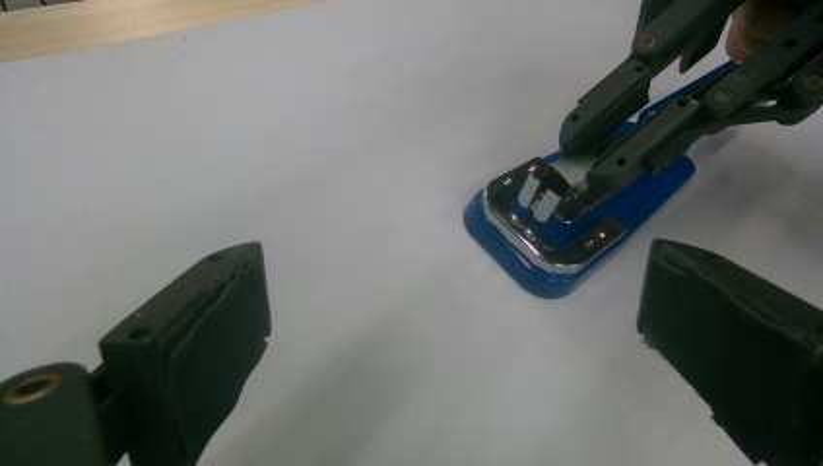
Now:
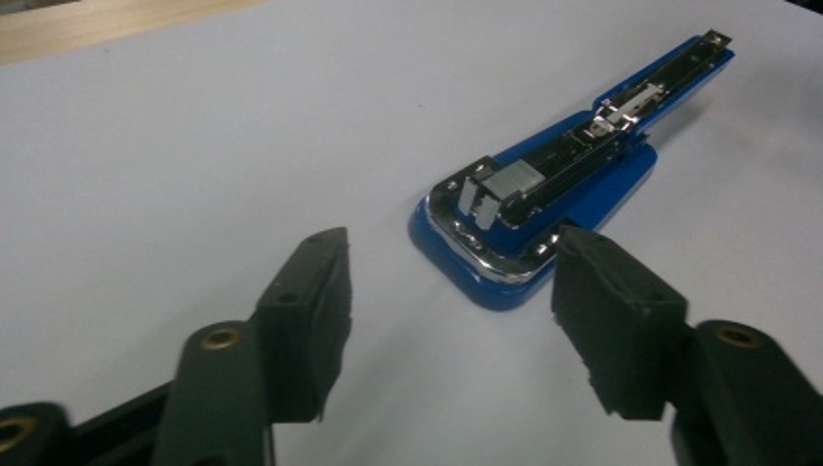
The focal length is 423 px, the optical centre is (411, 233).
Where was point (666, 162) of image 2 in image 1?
[702, 175]
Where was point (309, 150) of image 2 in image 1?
[370, 141]
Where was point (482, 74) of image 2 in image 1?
[528, 82]
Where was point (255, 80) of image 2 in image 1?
[318, 74]
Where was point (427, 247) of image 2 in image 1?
[482, 236]
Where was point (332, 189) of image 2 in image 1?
[392, 178]
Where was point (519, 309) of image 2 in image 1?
[566, 298]
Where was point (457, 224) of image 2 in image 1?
[513, 216]
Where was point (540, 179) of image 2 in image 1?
[593, 180]
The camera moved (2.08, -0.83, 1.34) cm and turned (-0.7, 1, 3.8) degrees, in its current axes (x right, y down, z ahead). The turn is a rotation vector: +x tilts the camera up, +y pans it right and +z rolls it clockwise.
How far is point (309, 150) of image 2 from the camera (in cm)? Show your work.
Same point in image 1: (370, 141)
Lens distortion: small
With the camera's turn undone = (370, 141) rotated by (0.7, -1, -3.8) degrees = (356, 139)
Disparity in x = 356 - 309 = 47 px
Pixels from centre = 356 - 411 = -55 px
Depth = (focal length * move right - pixels from centre * move ahead) / disparity = (423 * 2.08 - (-55) * 1.34) / 47 = (879.84 - (-73.7)) / 47 = 953.54 / 47 = 20.3 cm
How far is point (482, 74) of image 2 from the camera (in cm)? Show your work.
Same point in image 1: (528, 82)
Lens distortion: small
With the camera's turn undone = (528, 82) rotated by (0.7, -1, -3.8) degrees = (510, 70)
Disparity in x = 510 - 482 = 28 px
Pixels from centre = 510 - 411 = 99 px
Depth = (focal length * move right - pixels from centre * move ahead) / disparity = (423 * 2.08 - 99 * 1.34) / 28 = (879.84 - 132.66) / 28 = 747.18 / 28 = 26.7 cm
